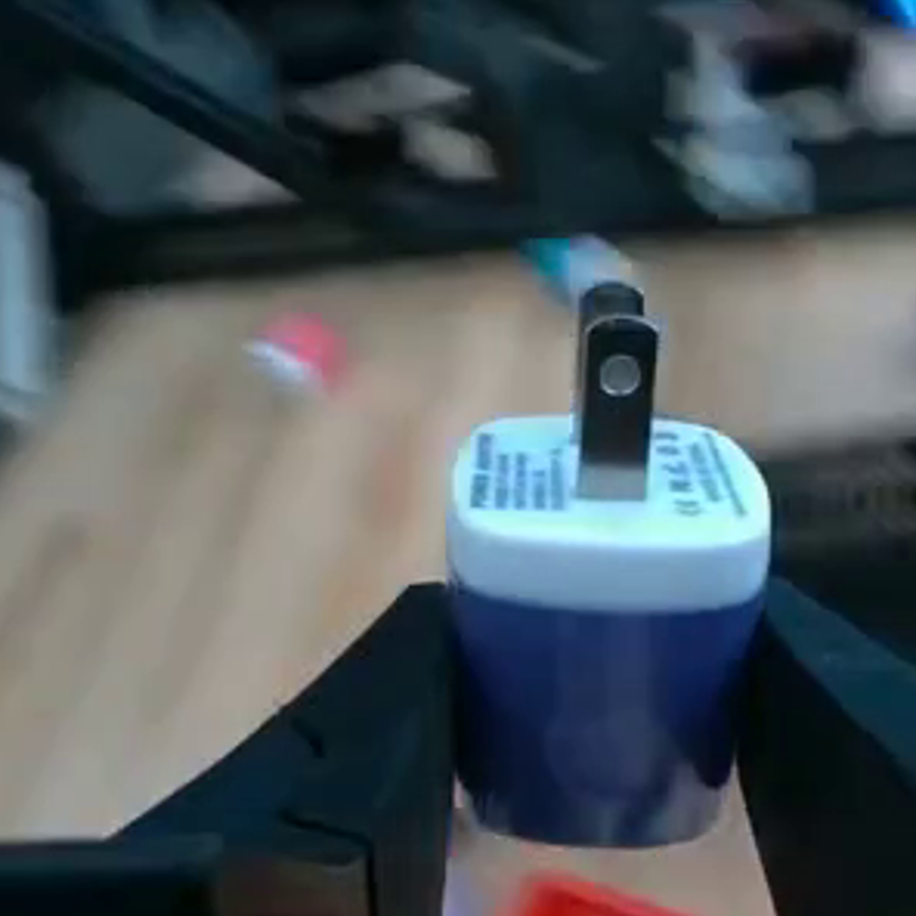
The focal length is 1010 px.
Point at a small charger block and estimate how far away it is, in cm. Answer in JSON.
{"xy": [604, 533], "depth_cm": 8.7}
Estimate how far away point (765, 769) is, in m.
0.089
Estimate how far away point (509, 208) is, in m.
0.588
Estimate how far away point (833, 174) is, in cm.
53.5
